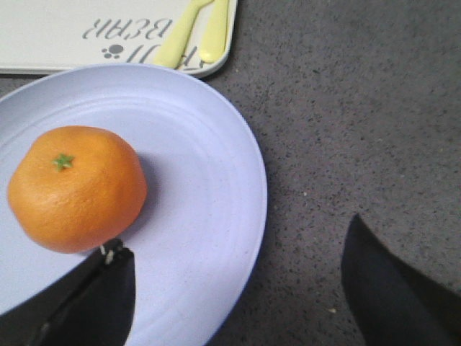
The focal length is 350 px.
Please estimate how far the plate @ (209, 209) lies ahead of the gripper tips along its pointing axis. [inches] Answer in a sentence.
The gripper's remaining advance to be level with the plate @ (209, 209) is 4in.

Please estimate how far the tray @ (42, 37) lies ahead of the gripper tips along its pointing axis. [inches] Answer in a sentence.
The gripper's remaining advance to be level with the tray @ (42, 37) is 10in.

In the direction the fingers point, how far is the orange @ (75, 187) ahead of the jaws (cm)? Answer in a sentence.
The approach depth from the fingertips to the orange @ (75, 187) is about 7cm.

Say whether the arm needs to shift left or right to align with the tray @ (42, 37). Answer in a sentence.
With the gripper as reference, the tray @ (42, 37) sits to the left.

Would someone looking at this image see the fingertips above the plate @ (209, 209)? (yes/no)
No.

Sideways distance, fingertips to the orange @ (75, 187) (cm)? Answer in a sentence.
The left/right gap between the gripper fingers and the orange @ (75, 187) measures 8cm to the left.

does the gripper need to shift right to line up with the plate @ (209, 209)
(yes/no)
no

